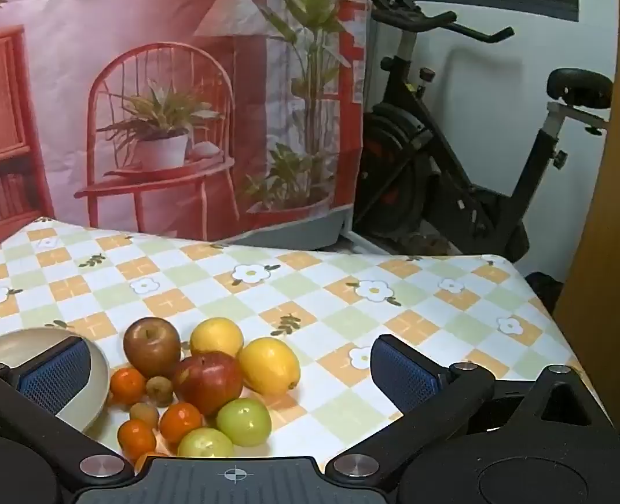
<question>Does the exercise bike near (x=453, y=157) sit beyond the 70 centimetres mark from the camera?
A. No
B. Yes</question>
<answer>B</answer>
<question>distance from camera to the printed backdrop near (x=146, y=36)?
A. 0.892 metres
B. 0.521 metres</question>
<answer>A</answer>
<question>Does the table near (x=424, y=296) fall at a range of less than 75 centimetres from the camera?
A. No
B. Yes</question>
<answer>B</answer>
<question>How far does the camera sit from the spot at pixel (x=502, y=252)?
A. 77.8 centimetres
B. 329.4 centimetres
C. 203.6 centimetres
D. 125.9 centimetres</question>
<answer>D</answer>
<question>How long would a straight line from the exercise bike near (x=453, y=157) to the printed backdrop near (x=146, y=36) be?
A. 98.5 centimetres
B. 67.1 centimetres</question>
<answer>A</answer>
